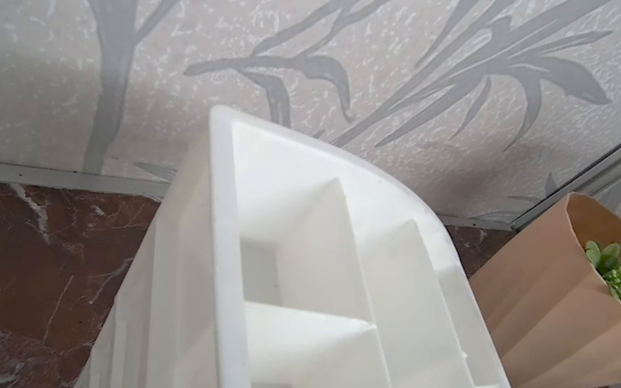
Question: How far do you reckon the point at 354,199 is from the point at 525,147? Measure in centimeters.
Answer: 59.1 cm

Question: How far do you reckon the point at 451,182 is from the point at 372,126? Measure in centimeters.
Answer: 23.4 cm

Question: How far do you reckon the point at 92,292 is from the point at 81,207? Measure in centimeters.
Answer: 8.4 cm

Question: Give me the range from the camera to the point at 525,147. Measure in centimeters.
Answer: 72.7 cm

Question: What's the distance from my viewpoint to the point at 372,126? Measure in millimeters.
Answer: 559 mm

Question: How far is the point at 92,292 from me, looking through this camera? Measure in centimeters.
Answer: 35.3 cm

